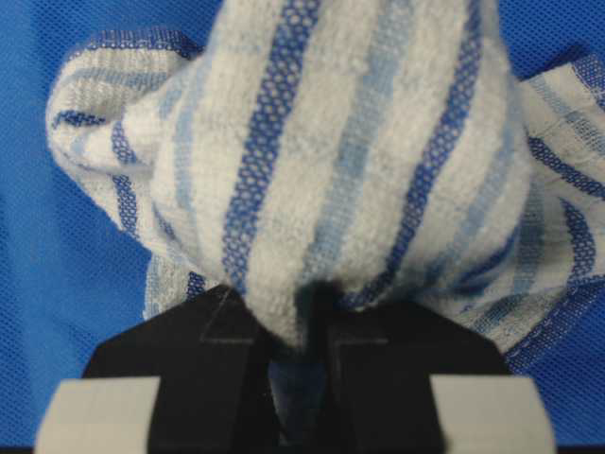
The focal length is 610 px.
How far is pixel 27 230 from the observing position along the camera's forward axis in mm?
181

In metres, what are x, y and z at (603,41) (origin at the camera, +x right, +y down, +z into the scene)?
(0.082, -0.053, 0.165)

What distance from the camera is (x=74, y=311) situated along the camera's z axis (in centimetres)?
18.1

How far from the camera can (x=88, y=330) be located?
182 millimetres

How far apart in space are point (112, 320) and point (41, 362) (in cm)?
2.5

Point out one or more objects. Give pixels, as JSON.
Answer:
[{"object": "towel", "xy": [350, 170]}]

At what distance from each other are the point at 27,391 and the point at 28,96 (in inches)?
3.42

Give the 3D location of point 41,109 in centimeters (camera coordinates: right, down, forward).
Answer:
(-7.5, -3.7, 17.9)

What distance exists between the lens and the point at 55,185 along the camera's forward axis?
7.07 inches

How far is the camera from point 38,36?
0.582 feet

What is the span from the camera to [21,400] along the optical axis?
184 millimetres

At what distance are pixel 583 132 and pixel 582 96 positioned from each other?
0.012 metres

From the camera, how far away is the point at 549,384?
17.2 centimetres

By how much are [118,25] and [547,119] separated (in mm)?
121

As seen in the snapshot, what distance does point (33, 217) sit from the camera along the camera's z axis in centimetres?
18.1
